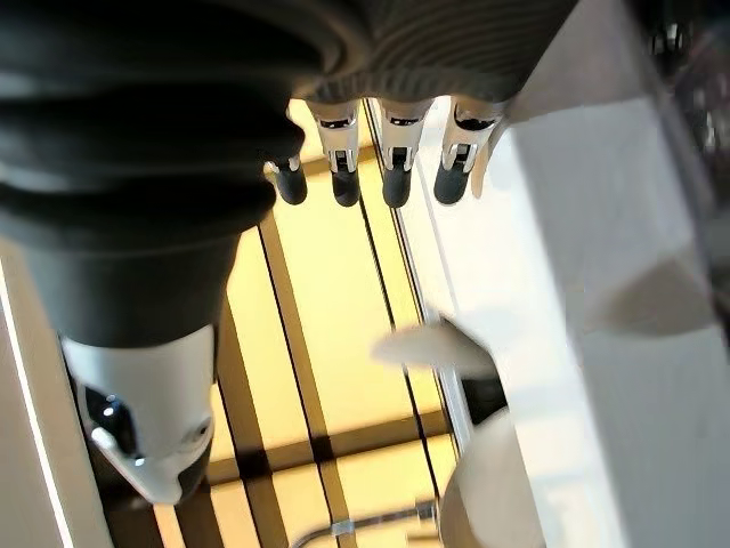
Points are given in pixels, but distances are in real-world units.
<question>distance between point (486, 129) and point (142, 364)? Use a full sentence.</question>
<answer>Point (486, 129) and point (142, 364) sit about 0.124 m from each other.</answer>
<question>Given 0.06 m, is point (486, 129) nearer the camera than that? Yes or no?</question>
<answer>no</answer>
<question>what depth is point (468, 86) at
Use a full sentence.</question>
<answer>The depth of point (468, 86) is 0.088 m.</answer>
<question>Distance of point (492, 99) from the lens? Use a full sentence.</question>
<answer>The depth of point (492, 99) is 0.097 m.</answer>
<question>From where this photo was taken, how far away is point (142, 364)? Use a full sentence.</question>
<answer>Point (142, 364) lies at roughly 0.064 m from the camera.</answer>
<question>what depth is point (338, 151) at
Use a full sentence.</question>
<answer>Relative to the camera, point (338, 151) sits at a depth of 0.147 m.</answer>
